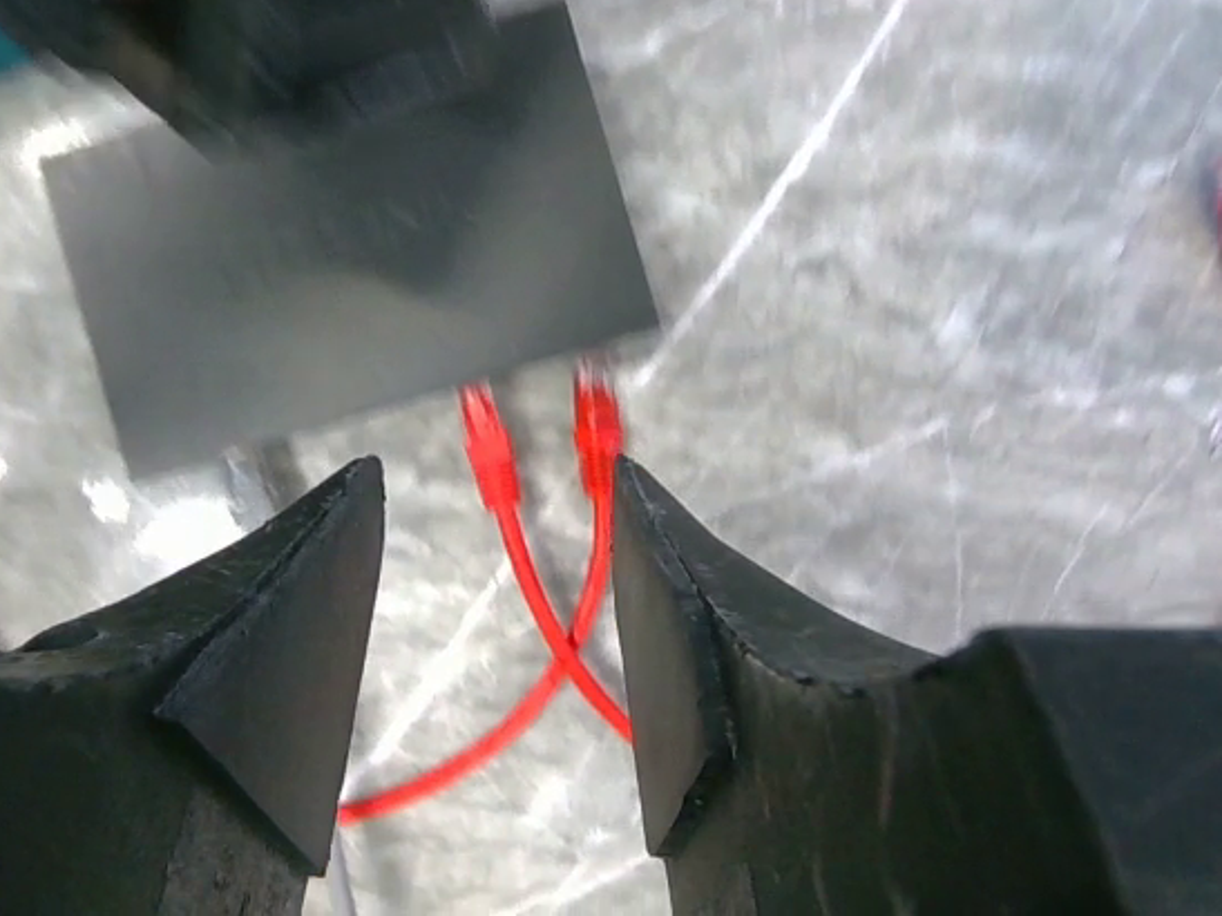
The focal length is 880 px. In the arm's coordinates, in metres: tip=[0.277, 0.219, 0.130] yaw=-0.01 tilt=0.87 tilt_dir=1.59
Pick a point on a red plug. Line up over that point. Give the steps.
Red plug: pixel (599, 436)
Where the gripper would land: (528, 433)
Offset right in the picture ≈ 0.021 m
Offset up in the picture ≈ 0.000 m
Picture right, in the arm's axes = (cos(yaw), sin(yaw)) = (cos(-0.01), sin(-0.01)) = (1.000, -0.010)
Picture up, in the arm's axes = (-sin(yaw), cos(yaw)) = (0.010, 1.000)
Move = offset right × picture right + offset up × picture up = 0.021 × (1.000, -0.010) + 0.000 × (0.010, 1.000) = (0.021, 0.000) m
Goal = tip + move = (0.277, 0.219) + (0.021, 0.000) = (0.298, 0.219) m
Length of the move = √(0.021² + 0.000²) = 0.021 m
Lined up before moving (within 0.02 m)? 0.021 ≥ 0.02, so no
